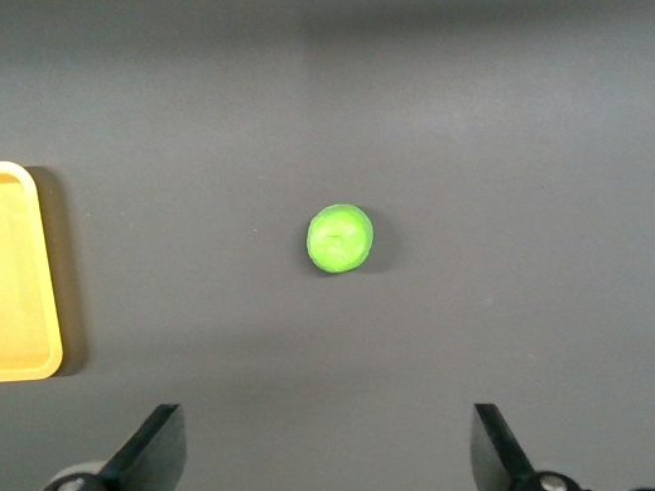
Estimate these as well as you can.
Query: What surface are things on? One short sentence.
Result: They are on a plain, smooth grey surface.
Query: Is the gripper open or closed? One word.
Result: Open
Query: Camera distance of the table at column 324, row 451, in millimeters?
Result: The camera is 617 millimetres from the table at column 324, row 451.
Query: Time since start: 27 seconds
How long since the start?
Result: 27 seconds
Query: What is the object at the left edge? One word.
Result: Tray
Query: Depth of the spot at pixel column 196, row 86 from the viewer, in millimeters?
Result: Estimated at 578 millimetres.
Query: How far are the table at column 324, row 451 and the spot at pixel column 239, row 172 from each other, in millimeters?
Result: Approximately 364 millimetres.
